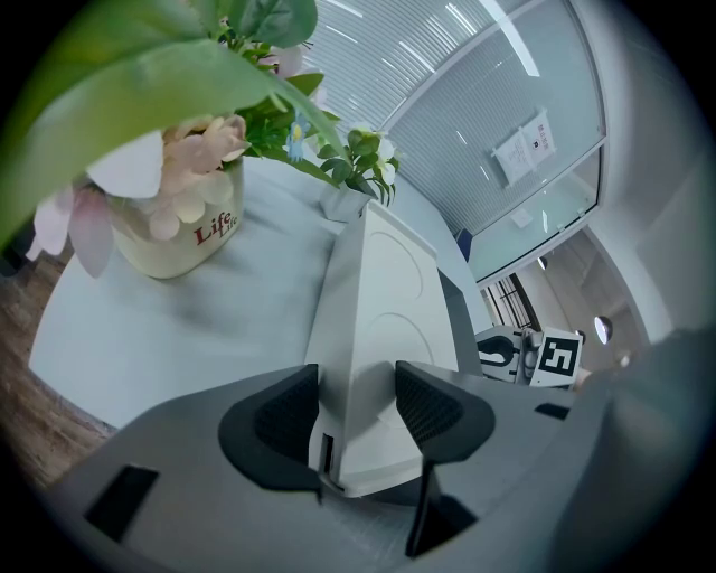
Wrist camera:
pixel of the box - (380, 301)
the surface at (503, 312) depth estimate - 2.21 meters.
